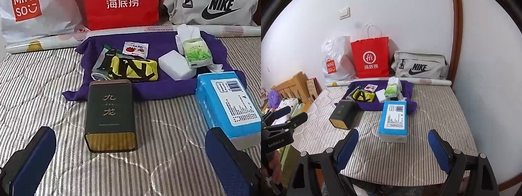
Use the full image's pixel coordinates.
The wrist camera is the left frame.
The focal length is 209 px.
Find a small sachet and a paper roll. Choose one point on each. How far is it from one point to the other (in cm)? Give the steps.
Small sachet: at (135, 49), depth ≈ 54.9 cm
Paper roll: at (236, 31), depth ≈ 60.5 cm
Offset in the image plane ≈ 33.8 cm
Depth offset = 60.5 − 54.9 = 5.6 cm
Straight-line distance = √(offset in the image plane² + depth offset²) = √(33.8² + 5.6²) = 34.3 cm
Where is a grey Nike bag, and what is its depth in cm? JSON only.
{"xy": [212, 0], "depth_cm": 58.7}
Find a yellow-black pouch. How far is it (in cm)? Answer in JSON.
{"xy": [132, 69], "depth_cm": 46.4}
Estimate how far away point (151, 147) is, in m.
0.349
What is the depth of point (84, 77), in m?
0.438
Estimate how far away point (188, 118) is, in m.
0.395
